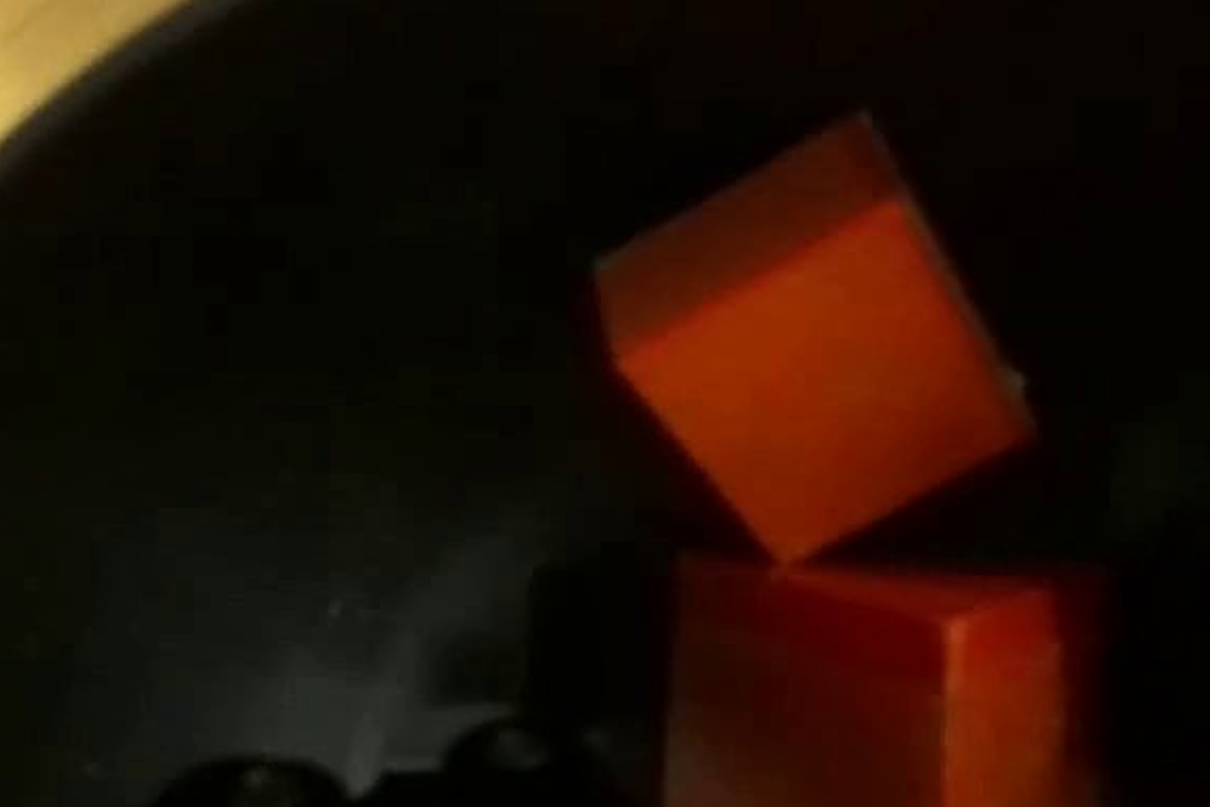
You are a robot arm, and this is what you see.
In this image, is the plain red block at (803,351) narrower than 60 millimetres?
yes
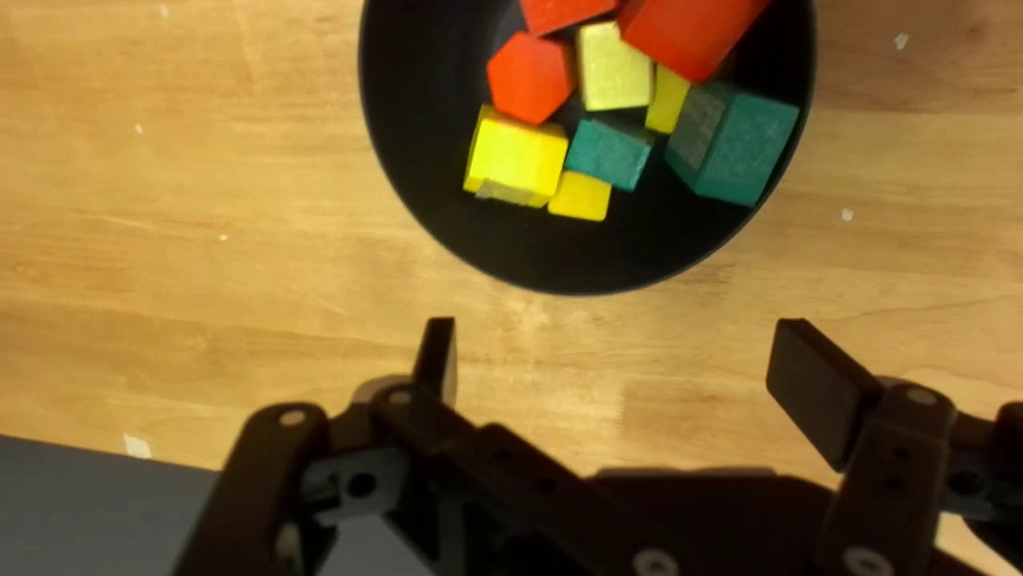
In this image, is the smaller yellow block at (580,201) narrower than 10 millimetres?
no
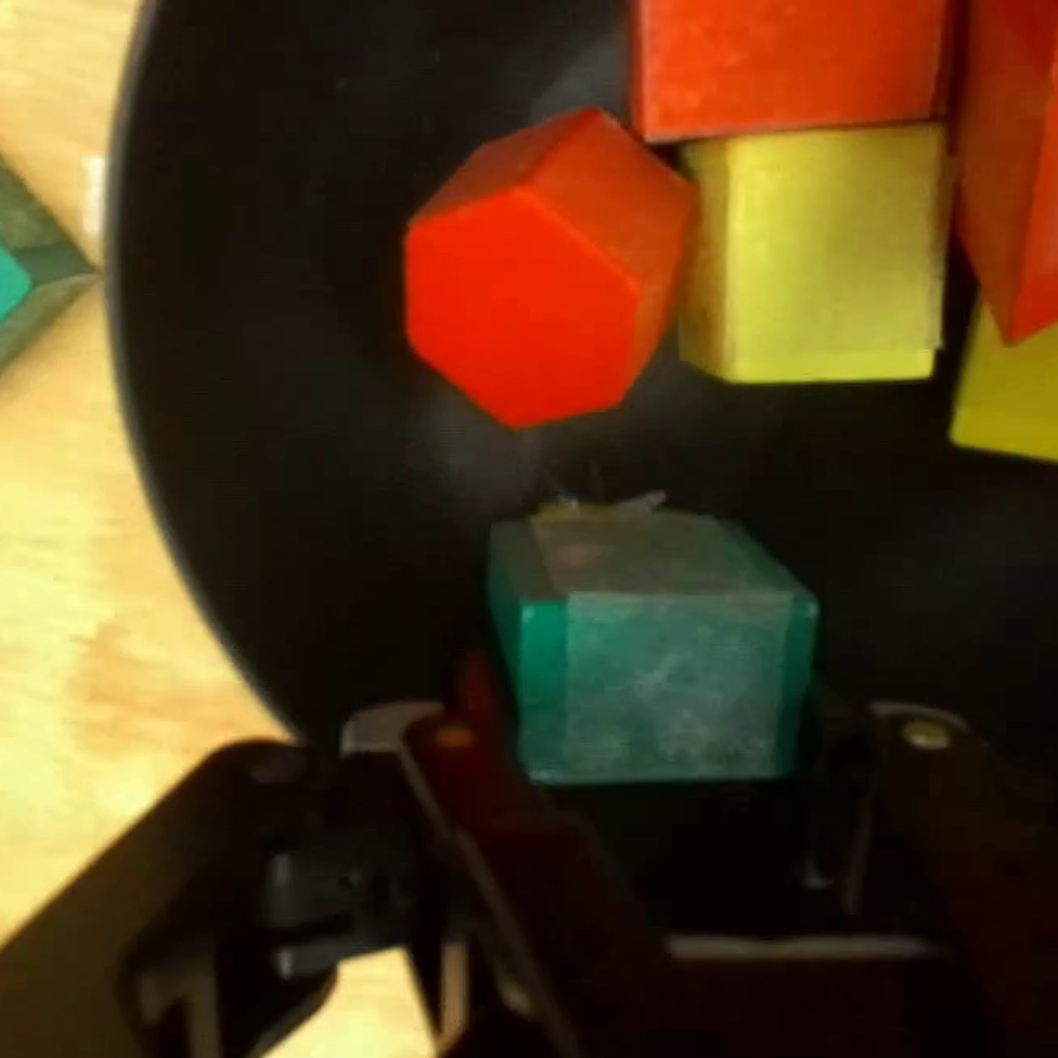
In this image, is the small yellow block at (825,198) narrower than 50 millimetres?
yes
